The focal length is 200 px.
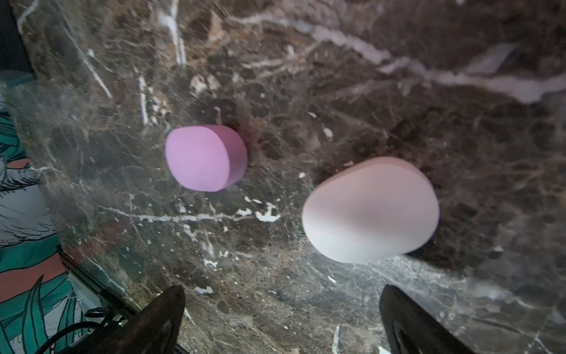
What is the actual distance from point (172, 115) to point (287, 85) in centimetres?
10.7

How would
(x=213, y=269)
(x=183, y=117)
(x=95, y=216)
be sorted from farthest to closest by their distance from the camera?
1. (x=95, y=216)
2. (x=213, y=269)
3. (x=183, y=117)

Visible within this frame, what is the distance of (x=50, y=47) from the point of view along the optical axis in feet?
0.741

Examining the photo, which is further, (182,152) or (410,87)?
(182,152)

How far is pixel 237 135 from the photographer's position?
132 mm

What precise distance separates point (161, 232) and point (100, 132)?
0.129 meters

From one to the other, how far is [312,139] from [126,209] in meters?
0.262

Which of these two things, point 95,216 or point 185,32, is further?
point 95,216

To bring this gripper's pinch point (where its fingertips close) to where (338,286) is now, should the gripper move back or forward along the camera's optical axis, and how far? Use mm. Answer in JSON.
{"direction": "forward", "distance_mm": 41}

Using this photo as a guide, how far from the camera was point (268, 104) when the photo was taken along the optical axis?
4.82 inches

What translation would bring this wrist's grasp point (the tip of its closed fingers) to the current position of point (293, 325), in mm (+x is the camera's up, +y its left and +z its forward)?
(-61, -11, 74)

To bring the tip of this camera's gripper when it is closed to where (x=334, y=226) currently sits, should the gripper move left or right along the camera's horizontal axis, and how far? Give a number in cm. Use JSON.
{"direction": "right", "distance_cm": 2.7}

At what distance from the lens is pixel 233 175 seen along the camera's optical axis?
0.414 feet

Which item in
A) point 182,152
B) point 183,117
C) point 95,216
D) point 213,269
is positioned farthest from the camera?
point 95,216

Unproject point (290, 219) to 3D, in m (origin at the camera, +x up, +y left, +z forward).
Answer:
(-0.023, -0.007, 0.139)

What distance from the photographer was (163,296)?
8.3 centimetres

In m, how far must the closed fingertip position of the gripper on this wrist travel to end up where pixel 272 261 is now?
0.064

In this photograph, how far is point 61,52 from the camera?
0.716ft

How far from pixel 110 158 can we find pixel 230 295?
20.4 cm

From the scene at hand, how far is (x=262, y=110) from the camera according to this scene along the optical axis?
0.125 m

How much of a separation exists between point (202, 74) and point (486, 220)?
0.584 feet

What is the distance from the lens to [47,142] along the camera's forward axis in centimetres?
31.4

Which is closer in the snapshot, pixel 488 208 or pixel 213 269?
pixel 488 208

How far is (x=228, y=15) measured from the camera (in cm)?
11.8

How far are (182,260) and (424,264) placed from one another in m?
0.224

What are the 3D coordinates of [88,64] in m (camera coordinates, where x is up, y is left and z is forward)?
(0.113, 0.194, 0.200)

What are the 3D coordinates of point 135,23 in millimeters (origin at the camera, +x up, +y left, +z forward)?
(117, 113, 154)
